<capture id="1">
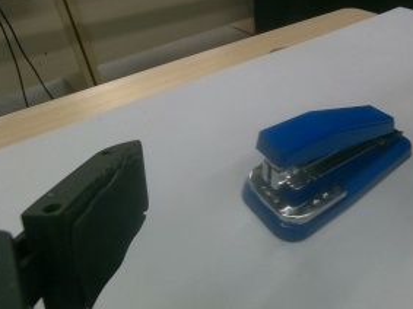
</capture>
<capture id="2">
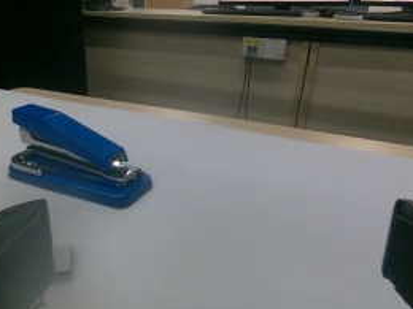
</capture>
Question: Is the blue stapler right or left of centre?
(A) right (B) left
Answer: (B)

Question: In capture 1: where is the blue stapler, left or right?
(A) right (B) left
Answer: (A)

